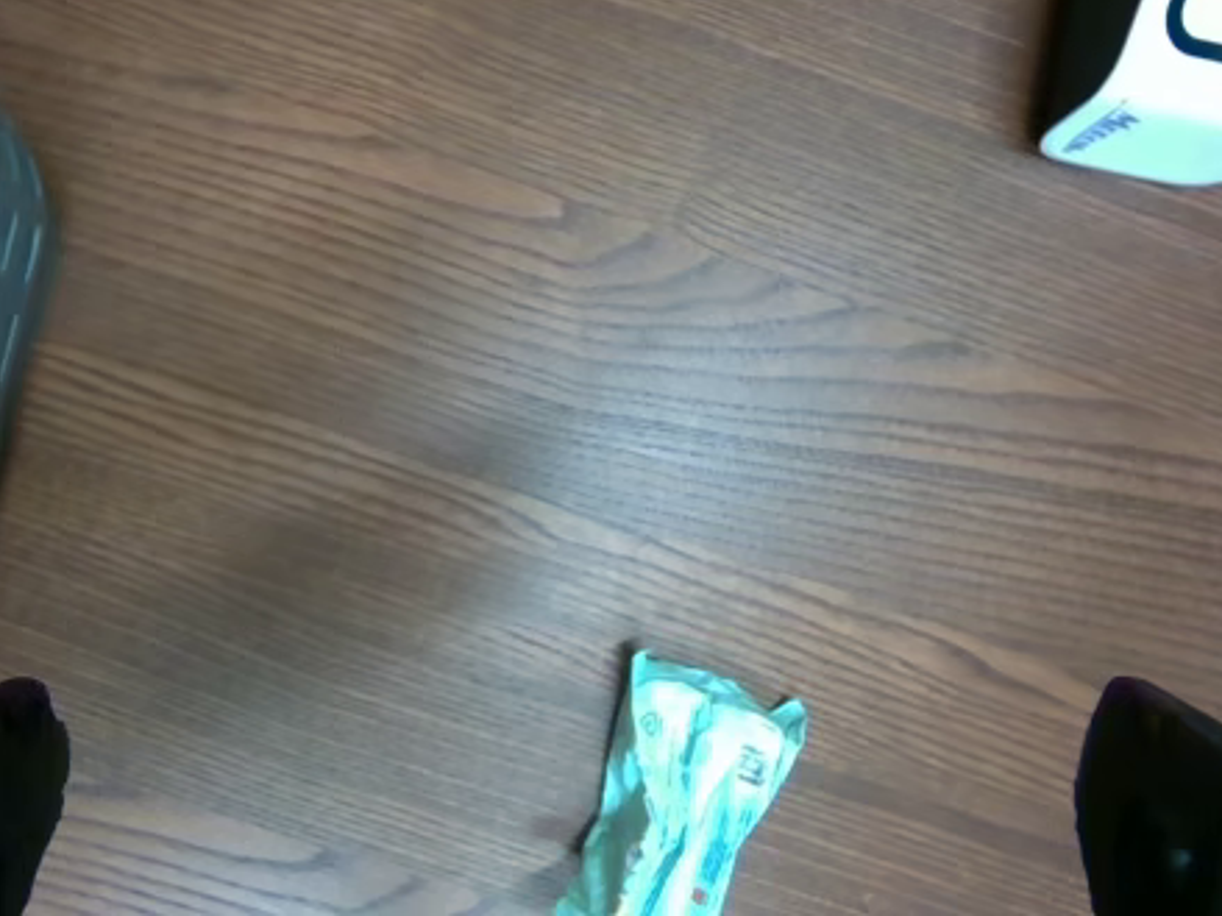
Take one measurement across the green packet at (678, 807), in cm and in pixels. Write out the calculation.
Actual span ≈ 5.9 cm
Edges: (604, 784), (750, 830)
Apparent span = √((750 - 604)² + (830 - 784)²) = 153 px
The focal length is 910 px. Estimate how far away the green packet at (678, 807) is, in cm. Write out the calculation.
Distance from the camera = focal length · actual span / apparent span = 910 · 5.9 / 153 = 35.1 cm
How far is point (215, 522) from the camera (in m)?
0.37
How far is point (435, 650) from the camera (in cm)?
37.1
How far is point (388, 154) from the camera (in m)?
0.37
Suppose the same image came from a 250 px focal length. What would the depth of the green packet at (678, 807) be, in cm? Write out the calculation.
Distance from the camera = focal length · actual span / apparent span = 250 · 5.9 / 153 = 9.6 cm
